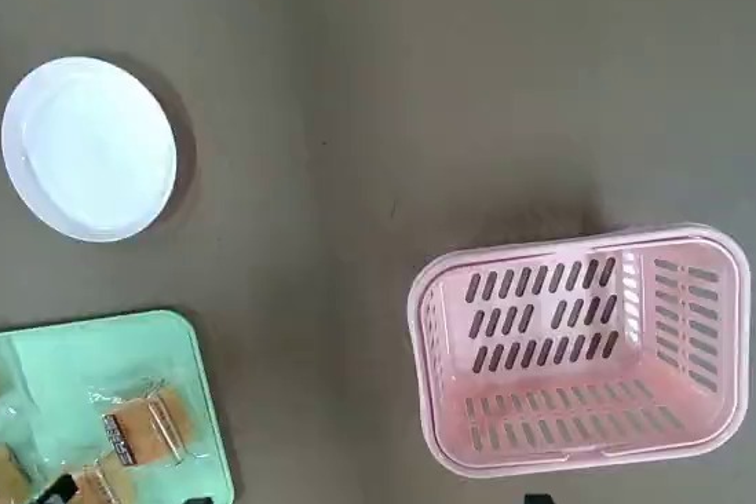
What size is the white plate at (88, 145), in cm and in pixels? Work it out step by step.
True span ≈ 18.5 cm
Edges: (88, 58), (88, 240)
Apparent span = 240 − 58 = 182 px
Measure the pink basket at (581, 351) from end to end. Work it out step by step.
True span ≈ 27.4 cm
Edges: (417, 372), (748, 333)
Apparent span = √((748 − 417)² + (372 − 333)²) = 333 px
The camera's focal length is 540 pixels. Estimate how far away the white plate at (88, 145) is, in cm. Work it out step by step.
Depth = focal length × true span / apparent span = 540 × 18.5 / 182 = 54.9 cm
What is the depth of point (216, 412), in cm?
63.2
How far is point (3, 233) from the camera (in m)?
0.592
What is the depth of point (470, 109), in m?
0.542
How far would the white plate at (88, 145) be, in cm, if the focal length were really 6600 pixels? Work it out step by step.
Depth = focal length × true span / apparent span = 6600 × 18.5 / 182 = 670.9 cm
